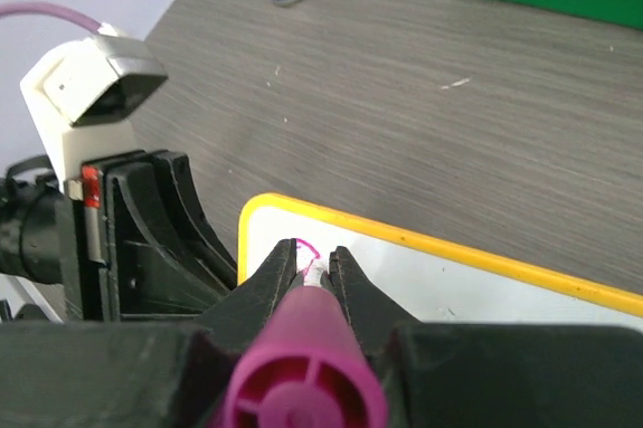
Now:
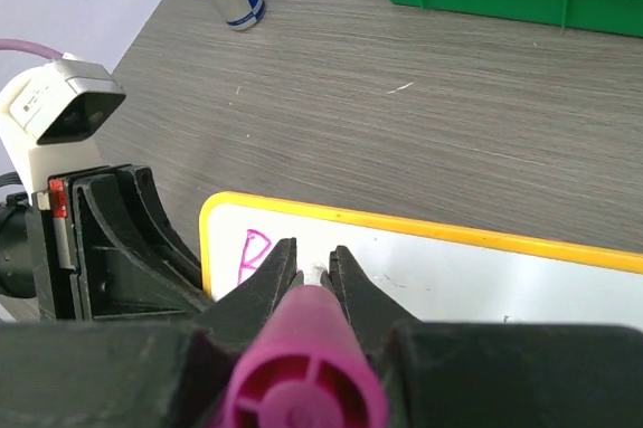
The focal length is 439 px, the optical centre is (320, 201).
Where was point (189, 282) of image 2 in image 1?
[224, 284]
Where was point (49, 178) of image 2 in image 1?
[82, 164]
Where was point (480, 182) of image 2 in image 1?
[536, 196]
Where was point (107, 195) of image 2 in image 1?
[144, 186]
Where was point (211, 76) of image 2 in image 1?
[250, 52]
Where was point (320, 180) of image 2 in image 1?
[360, 176]
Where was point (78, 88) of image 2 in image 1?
[120, 69]
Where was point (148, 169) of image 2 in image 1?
[185, 157]
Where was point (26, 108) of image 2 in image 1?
[61, 87]
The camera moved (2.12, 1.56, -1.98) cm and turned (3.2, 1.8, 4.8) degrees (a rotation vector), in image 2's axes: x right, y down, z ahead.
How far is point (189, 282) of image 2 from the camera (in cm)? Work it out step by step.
In image 1: (224, 284)
Lens distortion: small
Corrected for the turn = (224, 284) rotated by (-3.2, -1.8, -4.8) degrees = (217, 319)
Shift in y = 319 − 282 = 37 px
Pixels from centre = 319 − 201 = 118 px
Depth = (focal length × move down − pixels from centre × move ahead) / shift = (439 × 1.56 − 118 × (-1.98)) / 37 = (684.84 − (-233.64)) / 37 = 918.48 / 37 = 24.8 cm
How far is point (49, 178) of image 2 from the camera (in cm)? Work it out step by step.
In image 1: (82, 164)
Lens distortion: small
Corrected for the turn = (82, 164) rotated by (-3.2, -1.8, -4.8) degrees = (63, 209)
Shift in y = 209 − 178 = 31 px
Pixels from centre = 209 − 201 = 8 px
Depth = (focal length × move down − pixels from centre × move ahead) / shift = (439 × 1.56 − 8 × (-1.98)) / 31 = (684.84 − (-15.84)) / 31 = 700.68 / 31 = 22.6 cm
